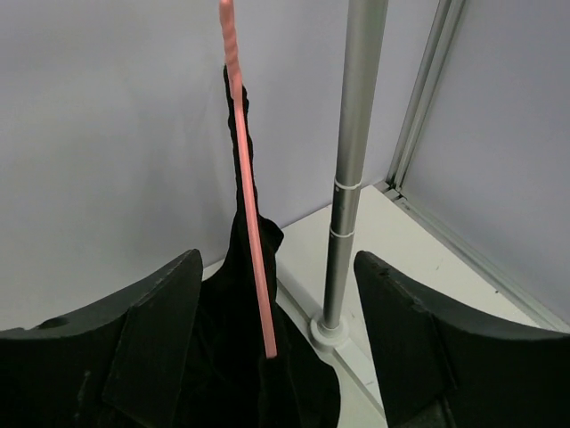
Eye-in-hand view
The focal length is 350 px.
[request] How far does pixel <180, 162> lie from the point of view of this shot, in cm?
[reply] Approximately 42.9 centimetres
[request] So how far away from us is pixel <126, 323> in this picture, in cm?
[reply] Approximately 8.0 centimetres
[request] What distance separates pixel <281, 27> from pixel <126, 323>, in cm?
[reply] Approximately 39.0 centimetres
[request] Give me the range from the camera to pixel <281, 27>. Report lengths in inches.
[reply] Approximately 15.2 inches
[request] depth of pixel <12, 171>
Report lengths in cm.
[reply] Approximately 32.5 centimetres
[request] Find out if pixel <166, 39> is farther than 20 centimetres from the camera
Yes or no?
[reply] Yes
